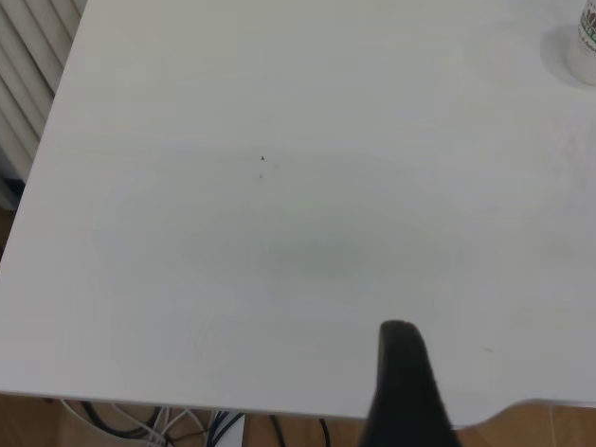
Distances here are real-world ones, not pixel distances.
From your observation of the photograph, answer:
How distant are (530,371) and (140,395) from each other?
32.1 centimetres

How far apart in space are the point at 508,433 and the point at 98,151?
1187mm

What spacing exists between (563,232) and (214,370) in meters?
0.336

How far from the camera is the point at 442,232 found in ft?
1.763

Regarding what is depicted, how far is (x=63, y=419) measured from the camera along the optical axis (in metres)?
1.643

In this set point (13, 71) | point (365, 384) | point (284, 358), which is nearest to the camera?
point (365, 384)

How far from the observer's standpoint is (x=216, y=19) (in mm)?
672

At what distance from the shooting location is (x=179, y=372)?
489 millimetres

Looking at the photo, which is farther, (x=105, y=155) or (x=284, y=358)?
(x=105, y=155)

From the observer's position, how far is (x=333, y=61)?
637 millimetres

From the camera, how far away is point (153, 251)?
0.541m

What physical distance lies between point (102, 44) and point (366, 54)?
11.59 inches

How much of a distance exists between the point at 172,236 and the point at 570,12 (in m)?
0.501

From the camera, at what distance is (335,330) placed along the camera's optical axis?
1.637 ft

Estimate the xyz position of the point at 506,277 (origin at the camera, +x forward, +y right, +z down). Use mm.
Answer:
(515, 185, 48)

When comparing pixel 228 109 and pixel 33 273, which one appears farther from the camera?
pixel 228 109

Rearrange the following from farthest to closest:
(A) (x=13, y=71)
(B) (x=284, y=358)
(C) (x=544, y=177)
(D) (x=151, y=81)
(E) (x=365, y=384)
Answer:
(A) (x=13, y=71) → (D) (x=151, y=81) → (C) (x=544, y=177) → (B) (x=284, y=358) → (E) (x=365, y=384)

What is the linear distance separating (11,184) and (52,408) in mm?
777

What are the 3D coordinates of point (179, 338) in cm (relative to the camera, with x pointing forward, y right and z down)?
(50.2, -10.2, 10.0)

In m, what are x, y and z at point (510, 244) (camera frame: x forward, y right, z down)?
(0.528, 0.193, 0.019)

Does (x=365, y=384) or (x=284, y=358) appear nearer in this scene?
(x=365, y=384)

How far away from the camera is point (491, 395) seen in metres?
0.469

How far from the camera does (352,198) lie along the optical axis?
0.558 metres
